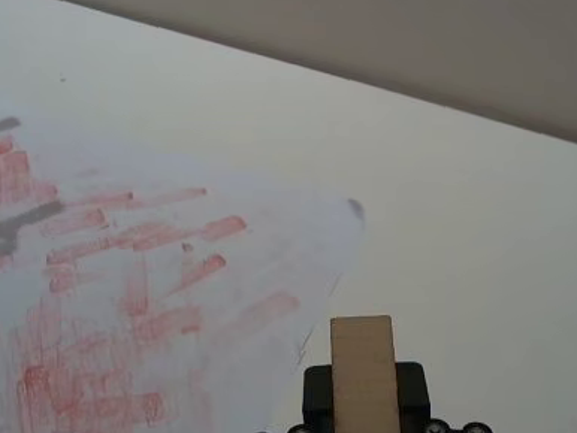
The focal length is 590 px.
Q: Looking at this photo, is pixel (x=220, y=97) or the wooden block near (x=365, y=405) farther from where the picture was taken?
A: pixel (x=220, y=97)
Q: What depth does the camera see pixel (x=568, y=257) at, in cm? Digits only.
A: 25.9
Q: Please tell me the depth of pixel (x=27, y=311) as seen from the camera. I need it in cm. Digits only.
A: 26.1
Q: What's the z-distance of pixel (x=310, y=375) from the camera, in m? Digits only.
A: 0.160
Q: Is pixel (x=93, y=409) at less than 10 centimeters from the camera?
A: no
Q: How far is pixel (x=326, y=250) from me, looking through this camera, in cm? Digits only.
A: 27.2
